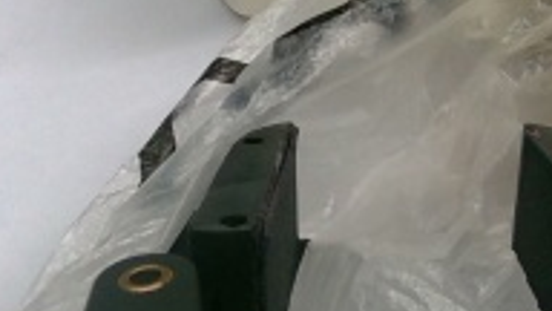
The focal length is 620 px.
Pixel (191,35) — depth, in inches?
I'd say 6.4 inches.
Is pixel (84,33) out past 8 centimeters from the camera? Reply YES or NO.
YES.
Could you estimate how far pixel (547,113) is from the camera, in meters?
About 0.134 meters from the camera.
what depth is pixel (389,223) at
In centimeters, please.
I'd say 11.5 centimeters.
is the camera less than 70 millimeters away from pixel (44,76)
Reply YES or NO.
NO.
